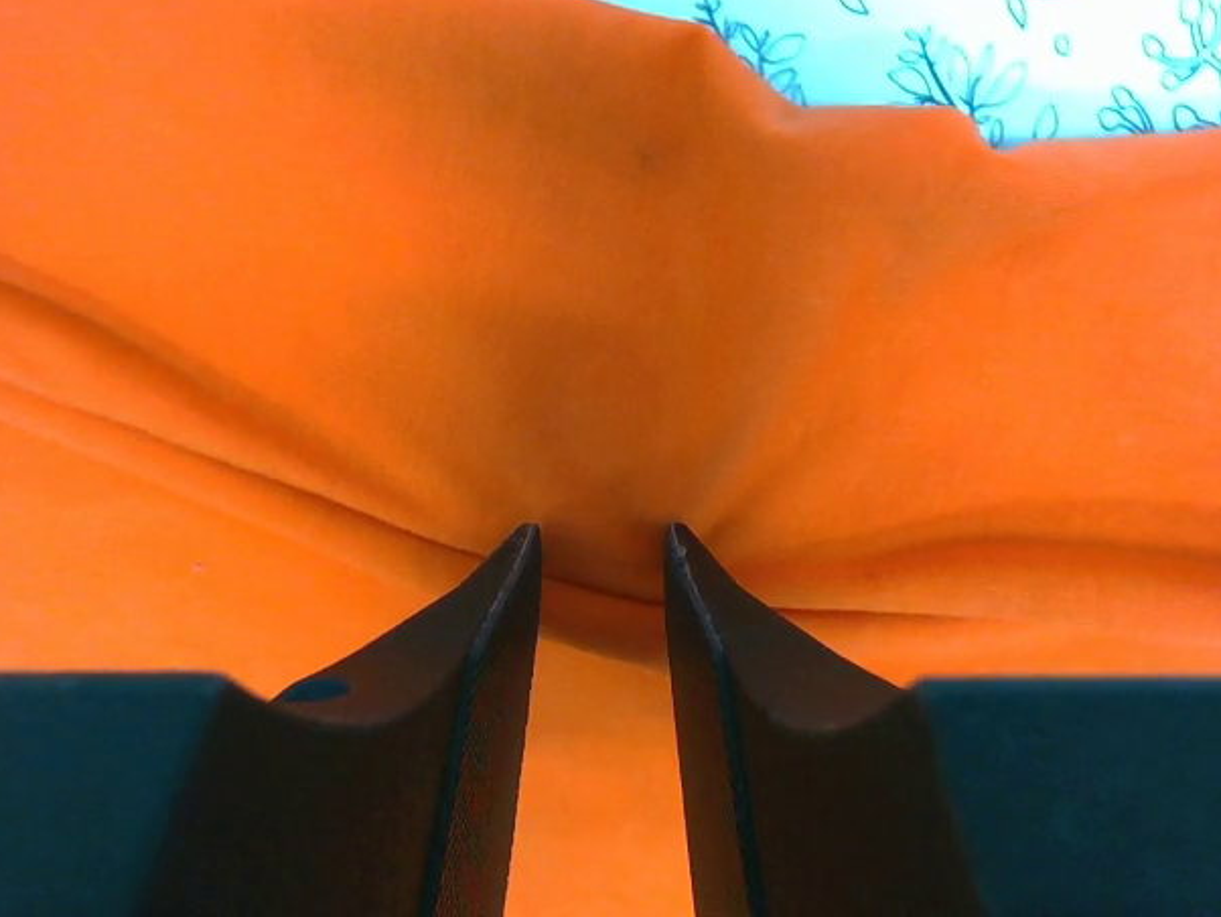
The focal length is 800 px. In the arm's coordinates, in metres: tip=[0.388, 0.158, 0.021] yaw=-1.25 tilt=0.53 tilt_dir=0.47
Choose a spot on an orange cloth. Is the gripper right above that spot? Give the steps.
Orange cloth: pixel (374, 256)
Where the gripper would land: (602, 527)
Error right in the picture: about -0.040 m
Error up in the picture: about 0.051 m
Picture right, in the arm's axes = (cos(yaw), sin(yaw)) = (cos(-1.25), sin(-1.25)) = (0.315, -0.949)
Picture up, in the arm's axes = (-sin(yaw), cos(yaw)) = (0.949, 0.315)
Move = error right * picture right + error up * picture up = -0.040 * (0.315, -0.949) + 0.051 * (0.949, 0.315) = (0.036, 0.054) m
Target = tip + move = (0.388, 0.158) + (0.036, 0.054) = (0.424, 0.212) m
Distance to move = sqrt(0.036^2 + 0.054^2) = 0.065 m
Lined up (within 0.02 m)? 0.065 >= 0.02, so no
